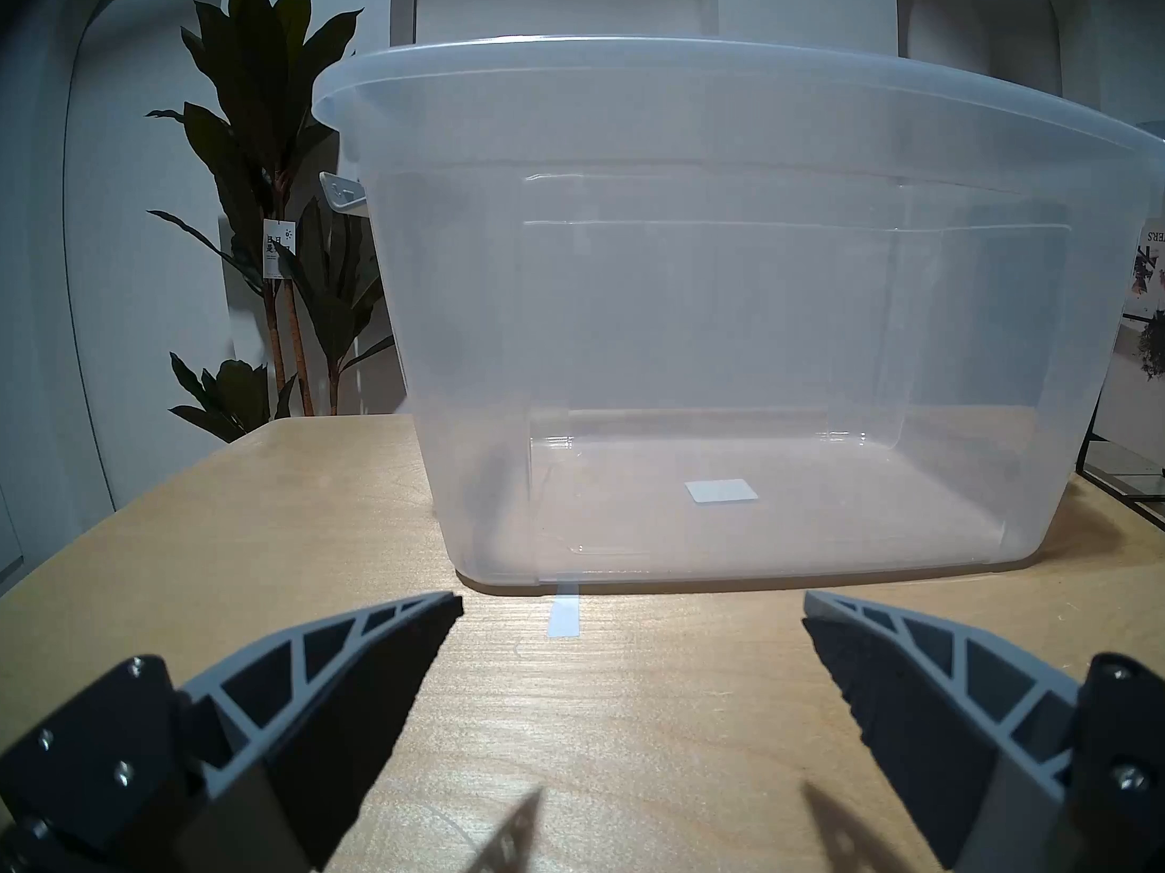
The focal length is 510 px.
The range from the camera to the storage box at (737,310) is 20.0 cm.
The width of the storage box at (737,310) is 22.4 cm.
